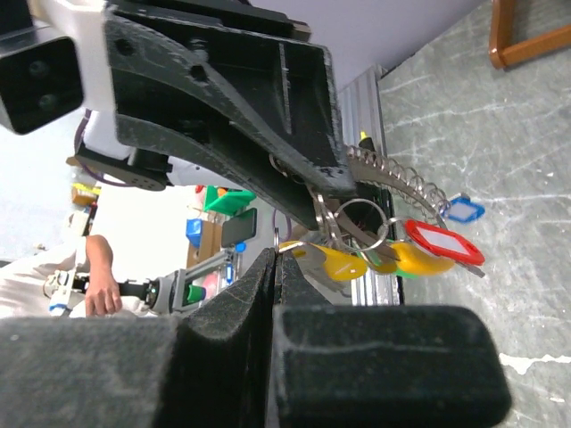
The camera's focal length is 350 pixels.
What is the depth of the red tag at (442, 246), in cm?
16.2
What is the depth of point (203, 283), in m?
1.069
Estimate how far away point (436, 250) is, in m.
0.152
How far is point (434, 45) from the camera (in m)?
0.594
